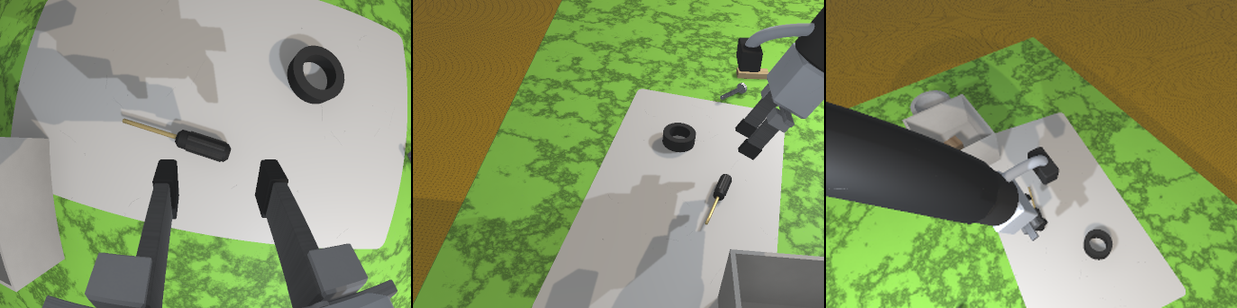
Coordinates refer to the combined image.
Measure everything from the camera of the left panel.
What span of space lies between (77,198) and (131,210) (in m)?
0.064

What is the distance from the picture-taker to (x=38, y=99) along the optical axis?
202 mm

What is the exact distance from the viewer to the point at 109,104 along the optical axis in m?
0.195

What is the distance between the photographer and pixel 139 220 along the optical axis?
19.7 cm

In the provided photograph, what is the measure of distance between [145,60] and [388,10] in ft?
0.996

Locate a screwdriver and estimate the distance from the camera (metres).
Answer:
[192,142], 0.174 metres

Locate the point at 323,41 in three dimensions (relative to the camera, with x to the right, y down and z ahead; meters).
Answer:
(0.117, -0.111, 0.177)

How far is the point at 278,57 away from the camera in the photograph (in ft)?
0.596

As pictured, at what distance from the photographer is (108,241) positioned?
20.1cm

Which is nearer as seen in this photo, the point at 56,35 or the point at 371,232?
the point at 371,232

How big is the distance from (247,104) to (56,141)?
7.87 inches

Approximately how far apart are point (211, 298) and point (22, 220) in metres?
0.204

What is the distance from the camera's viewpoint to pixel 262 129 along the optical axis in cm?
18.5

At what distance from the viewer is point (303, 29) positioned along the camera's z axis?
0.178m

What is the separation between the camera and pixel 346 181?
0.180m

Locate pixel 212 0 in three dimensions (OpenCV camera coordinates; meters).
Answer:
(0.008, -0.154, 0.184)

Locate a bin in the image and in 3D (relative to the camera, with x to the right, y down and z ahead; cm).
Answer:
[13,210], at (-17.5, 5.1, 14.3)

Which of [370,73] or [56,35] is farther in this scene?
[56,35]
